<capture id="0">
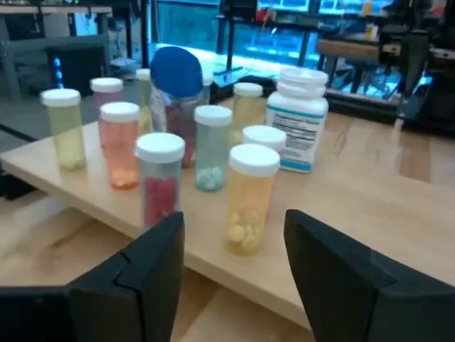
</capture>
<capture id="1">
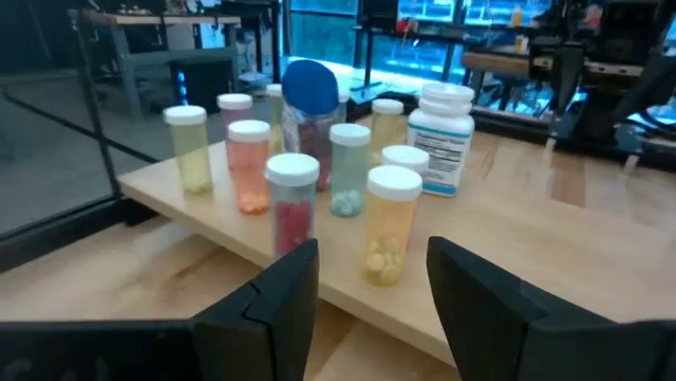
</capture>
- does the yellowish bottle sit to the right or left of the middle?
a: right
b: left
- b
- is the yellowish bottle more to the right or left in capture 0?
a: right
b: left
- b
